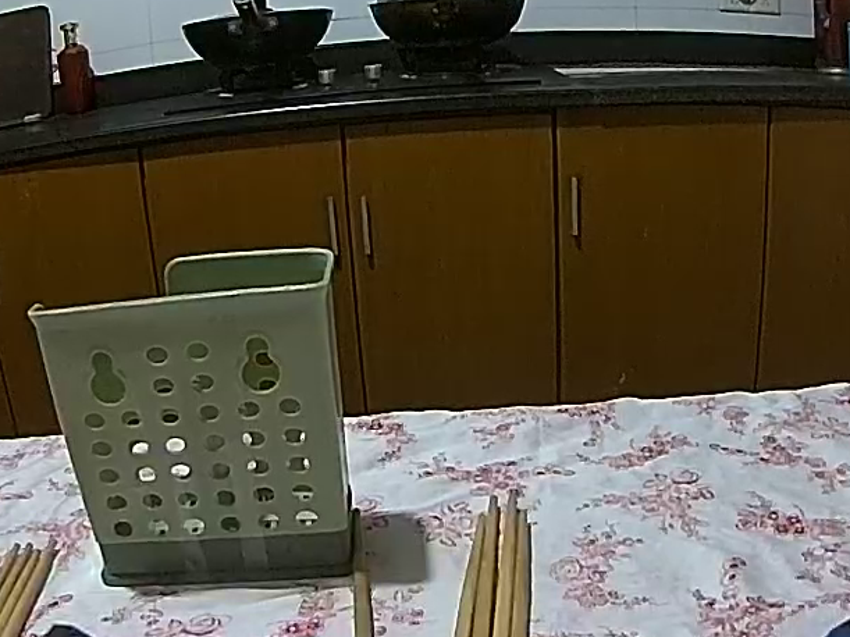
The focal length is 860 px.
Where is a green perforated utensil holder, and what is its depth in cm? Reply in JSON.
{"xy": [195, 402], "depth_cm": 36.1}
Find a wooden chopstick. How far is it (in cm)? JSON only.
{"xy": [366, 629], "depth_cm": 35.9}
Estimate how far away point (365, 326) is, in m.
1.622
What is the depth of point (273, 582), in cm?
39.8
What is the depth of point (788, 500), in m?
0.449
